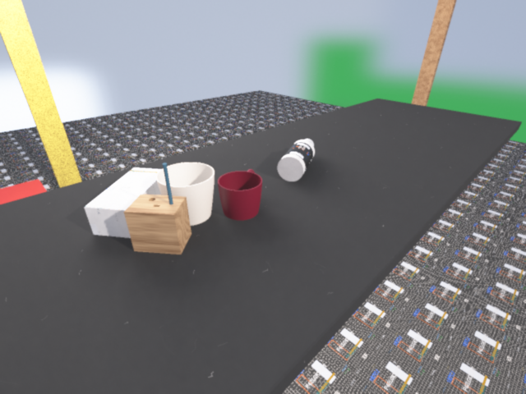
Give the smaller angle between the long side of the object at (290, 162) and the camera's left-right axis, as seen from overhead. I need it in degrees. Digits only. 69
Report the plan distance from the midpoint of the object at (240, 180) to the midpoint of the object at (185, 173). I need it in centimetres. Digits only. 8
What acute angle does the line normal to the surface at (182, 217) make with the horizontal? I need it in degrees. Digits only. 0
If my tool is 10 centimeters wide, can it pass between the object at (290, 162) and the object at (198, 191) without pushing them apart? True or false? true
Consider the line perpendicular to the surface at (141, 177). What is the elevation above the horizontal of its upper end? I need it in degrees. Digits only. 90
